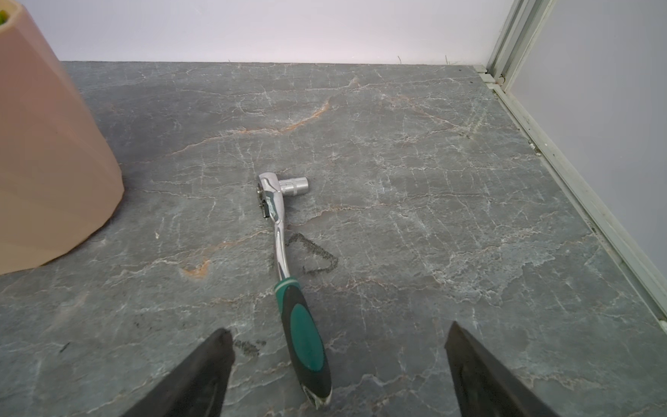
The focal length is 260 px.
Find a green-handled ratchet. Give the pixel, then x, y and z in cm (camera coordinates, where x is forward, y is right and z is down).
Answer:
(282, 230), at (18.2, -3.5, 1.4)

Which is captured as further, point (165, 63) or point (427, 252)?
point (165, 63)

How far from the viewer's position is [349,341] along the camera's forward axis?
0.156m

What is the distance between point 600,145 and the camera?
22.7 centimetres

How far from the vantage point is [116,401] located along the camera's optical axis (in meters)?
0.143

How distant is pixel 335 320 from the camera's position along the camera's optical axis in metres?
0.163

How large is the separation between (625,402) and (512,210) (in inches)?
4.82

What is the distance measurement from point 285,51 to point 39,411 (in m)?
0.407

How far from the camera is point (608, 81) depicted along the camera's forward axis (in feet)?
0.739

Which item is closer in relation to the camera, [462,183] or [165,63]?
[462,183]

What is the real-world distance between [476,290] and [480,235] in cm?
4.4

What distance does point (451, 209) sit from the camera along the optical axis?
0.702 ft

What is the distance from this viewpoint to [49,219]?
0.172m

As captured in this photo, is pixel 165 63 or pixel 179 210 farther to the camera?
pixel 165 63

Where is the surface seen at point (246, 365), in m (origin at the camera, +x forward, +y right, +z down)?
(0.151, -0.049, 0.083)

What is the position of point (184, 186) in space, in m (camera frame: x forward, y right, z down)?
(0.230, -0.132, -0.019)

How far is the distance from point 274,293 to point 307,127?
173 millimetres

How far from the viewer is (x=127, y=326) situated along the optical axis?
164 millimetres
